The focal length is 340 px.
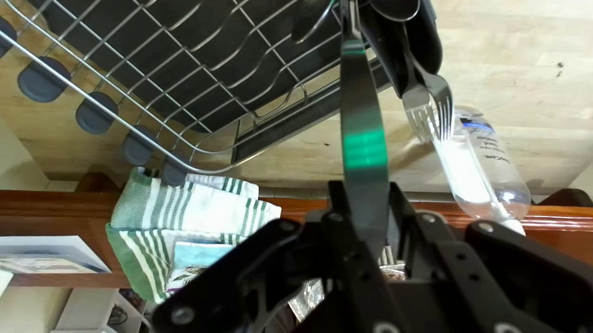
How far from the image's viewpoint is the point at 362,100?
6.12 inches

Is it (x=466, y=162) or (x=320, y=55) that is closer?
(x=320, y=55)

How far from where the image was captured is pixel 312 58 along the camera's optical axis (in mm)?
432

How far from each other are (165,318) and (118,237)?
1.615ft

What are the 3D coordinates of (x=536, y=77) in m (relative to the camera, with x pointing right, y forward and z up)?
(0.355, 0.510, 0.135)

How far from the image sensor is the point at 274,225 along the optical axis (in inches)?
4.71

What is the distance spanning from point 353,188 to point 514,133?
57.0 cm

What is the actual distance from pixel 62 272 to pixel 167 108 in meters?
0.393

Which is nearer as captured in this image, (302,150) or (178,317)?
(178,317)

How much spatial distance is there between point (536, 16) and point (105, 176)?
69.2 cm

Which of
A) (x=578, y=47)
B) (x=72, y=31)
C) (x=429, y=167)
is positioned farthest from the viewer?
(x=429, y=167)

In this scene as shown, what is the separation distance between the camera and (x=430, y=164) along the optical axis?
0.650 meters

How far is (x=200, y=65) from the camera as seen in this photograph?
43.4 centimetres

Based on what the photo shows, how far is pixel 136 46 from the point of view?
41.7cm

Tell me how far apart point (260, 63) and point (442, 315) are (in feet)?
1.240

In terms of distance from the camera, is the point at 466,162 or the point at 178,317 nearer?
the point at 178,317

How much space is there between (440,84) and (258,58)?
223 millimetres

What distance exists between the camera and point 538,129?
0.584m

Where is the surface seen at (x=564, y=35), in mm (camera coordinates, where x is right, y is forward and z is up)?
(359, 460, 179)

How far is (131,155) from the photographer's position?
0.435 m

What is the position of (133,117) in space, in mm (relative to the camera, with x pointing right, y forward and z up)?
(-225, 464, 68)

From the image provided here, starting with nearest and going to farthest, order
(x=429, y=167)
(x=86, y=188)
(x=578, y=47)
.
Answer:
1. (x=578, y=47)
2. (x=86, y=188)
3. (x=429, y=167)

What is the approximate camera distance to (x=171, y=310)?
0.269 feet
